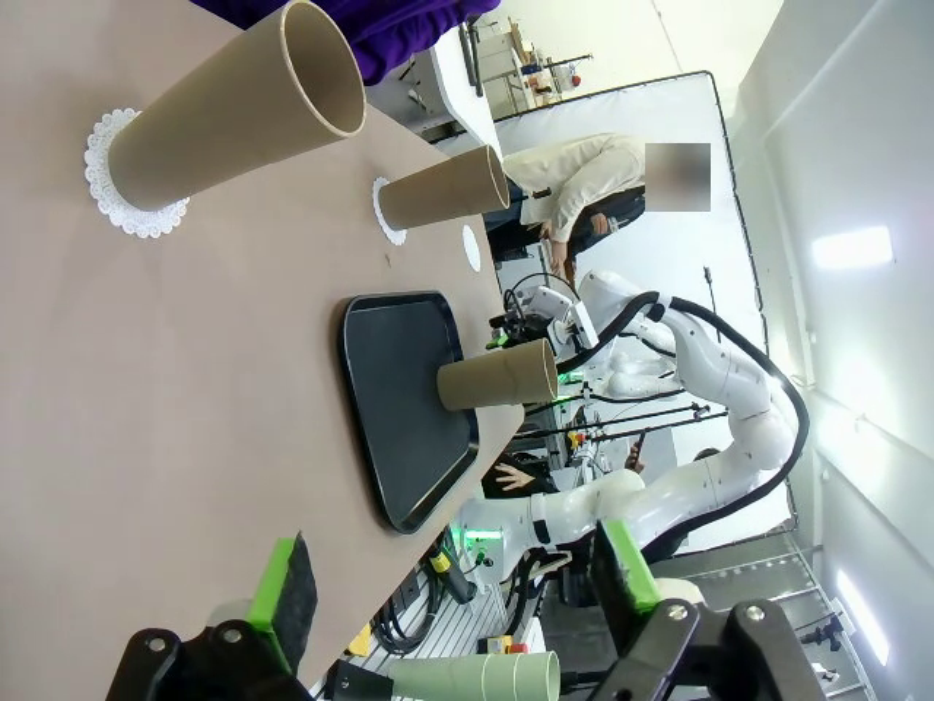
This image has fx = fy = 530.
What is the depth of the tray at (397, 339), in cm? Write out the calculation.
Real size ≈ 26.1 cm
Opposite edges: (387, 296), (436, 503)
Apparent size = √((436 − 387)² + (503 − 296)²) = 213 px
Depth = focal length × real size / apparent size = 530 × 26.1 / 213 = 64.9 cm
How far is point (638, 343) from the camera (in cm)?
274.1
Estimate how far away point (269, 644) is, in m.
0.09
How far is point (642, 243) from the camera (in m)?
3.28
